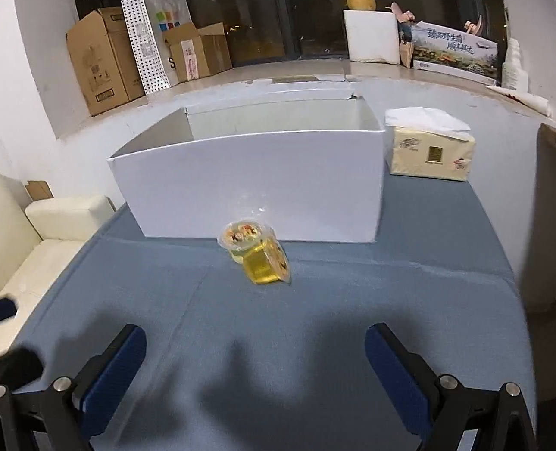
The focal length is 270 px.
Hey, which is nearer the camera, the lidded cup seen at column 242, row 235 or the tissue box seen at column 428, row 151?
the lidded cup
I'd like to know the distance between the lidded cup seen at column 242, row 235 and the surface at column 386, row 203.
0.19 meters
camera to the tipped cup seen at column 267, row 264 distance pls
0.23 meters
